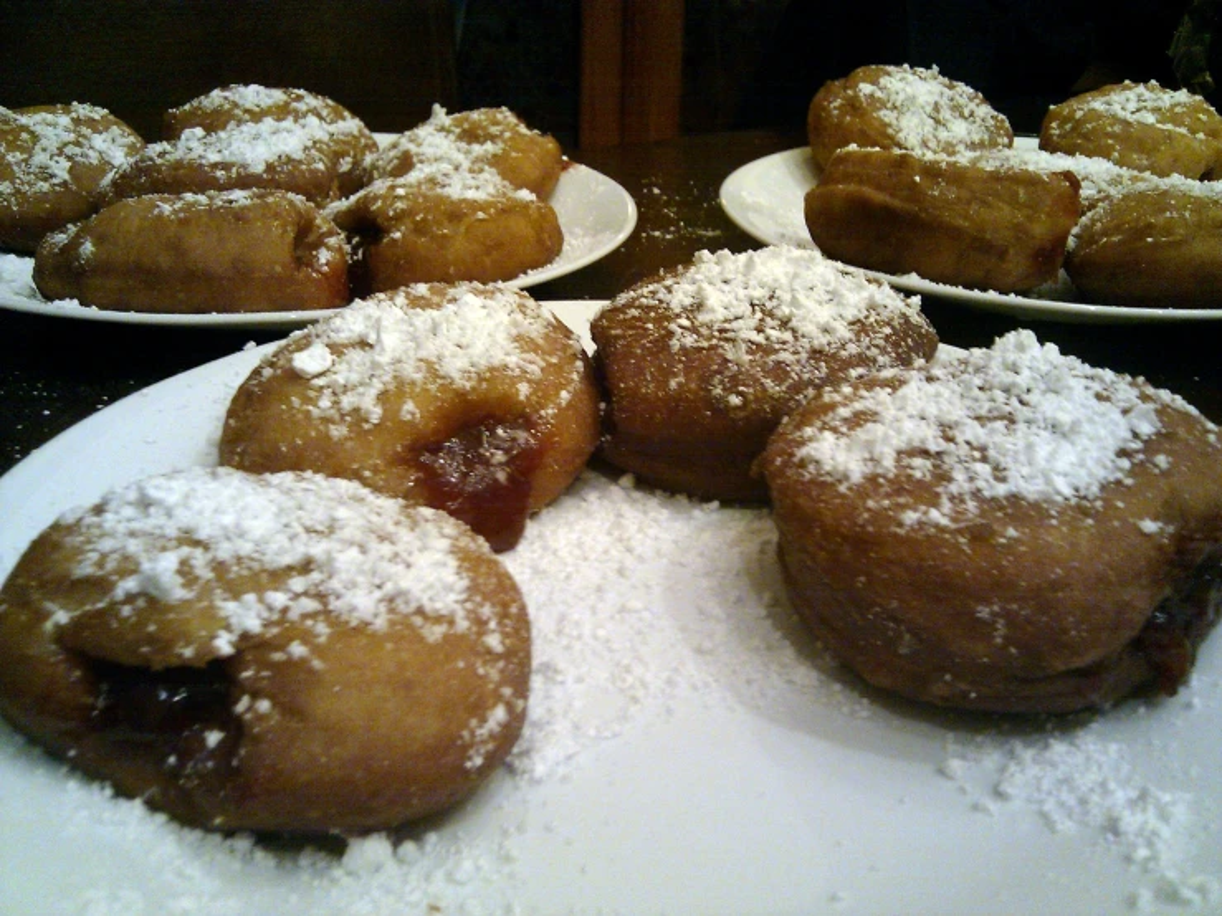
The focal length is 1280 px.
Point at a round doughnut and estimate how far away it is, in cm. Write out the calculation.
Pixel: (429, 404)
Endpoints: (233, 397), (597, 410)
Apparent size = √((597 - 233)² + (410 - 397)²) = 364 px
Actual size ≈ 7.5 cm
Distance = focal length × actual size / apparent size = 1280 × 7.5 / 364 = 26.4 cm
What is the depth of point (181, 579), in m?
0.20
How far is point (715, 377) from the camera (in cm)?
27.4
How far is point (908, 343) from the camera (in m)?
0.29
